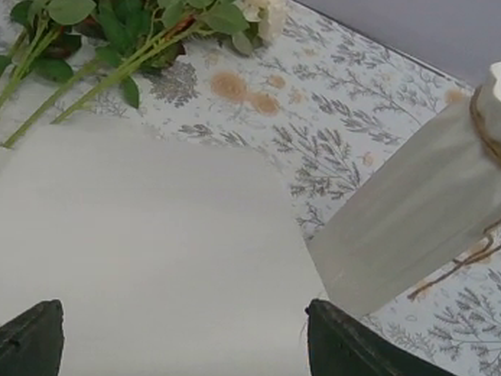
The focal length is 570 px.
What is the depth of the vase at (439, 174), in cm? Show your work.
Actual size ≈ 7.4 cm
Opposite edges: (407, 140), (491, 230)
Size in the image = √((491 - 407)² + (230 - 140)²) = 123 px
Distance from the camera = focal length × actual size / size in the image = 570 × 7.4 / 123 = 34.3 cm
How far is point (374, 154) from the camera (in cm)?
58.8
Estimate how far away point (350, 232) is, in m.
0.42
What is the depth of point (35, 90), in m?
0.52
